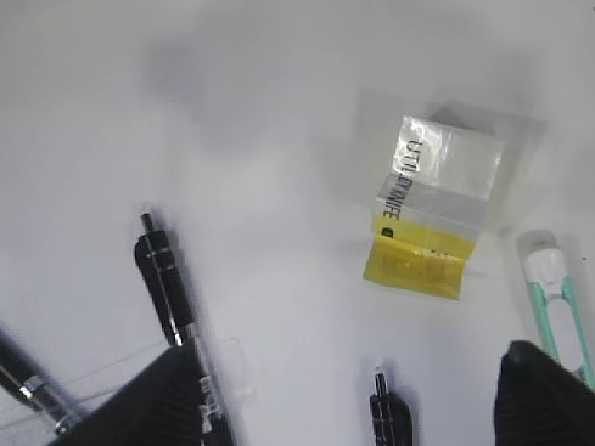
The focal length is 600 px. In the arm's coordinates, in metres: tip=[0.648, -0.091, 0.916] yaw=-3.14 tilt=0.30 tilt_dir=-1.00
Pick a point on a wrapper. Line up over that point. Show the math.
Wrapper: pixel (431, 215)
Going straight down, the gripper lands at: (387, 248)
Gap right in the picture ~ 0.017 m
Gap up in the picture ~ 0.017 m
Picture right, in the arm's axes = (cos(yaw), sin(yaw)) = (cos(-3.14), sin(-3.14)) = (-1.000, -0.002)
Picture up, in the arm's axes = (-sin(yaw), cos(yaw)) = (0.002, -1.000)
Move = gap right * picture right + gap up * picture up = 0.017 * (-1.000, -0.002) + 0.017 * (0.002, -1.000) = (-0.017, -0.017) m
Goal = tip + move = (0.648, -0.091) + (-0.017, -0.017) = (0.631, -0.108) m
Distance to move = sqrt((-0.017)**2 + (-0.017)**2) = 0.024 m
Lined up before the move (within 0.02 m)? 0.024 >= 0.02, so no
